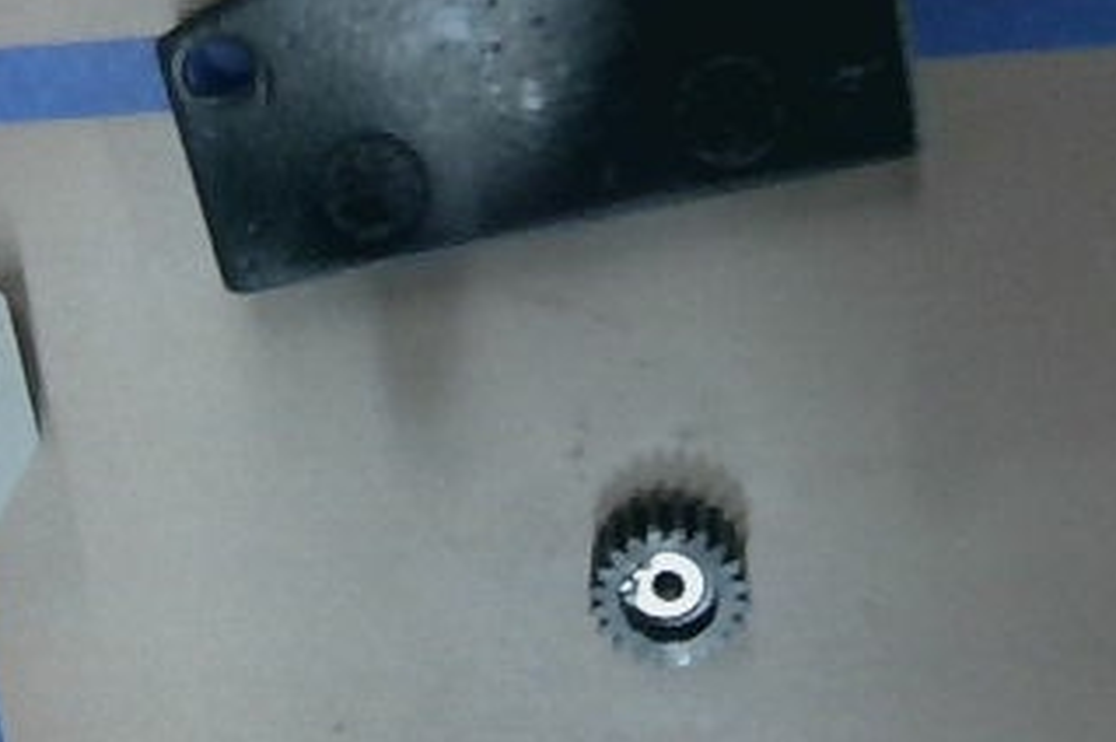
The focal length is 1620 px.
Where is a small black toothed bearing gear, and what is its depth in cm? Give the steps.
Location: (669, 596)
Edge pixels: (668, 491), (668, 663)
Size in the image = 663 - 491 = 172 px
Actual size ≈ 2.4 cm
Distance from the camera = focal length * actual size / size in the image = 1620 * 2.4 / 172 = 22.6 cm
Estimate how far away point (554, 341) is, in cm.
21.6
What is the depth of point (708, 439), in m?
0.219
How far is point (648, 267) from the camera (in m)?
0.212
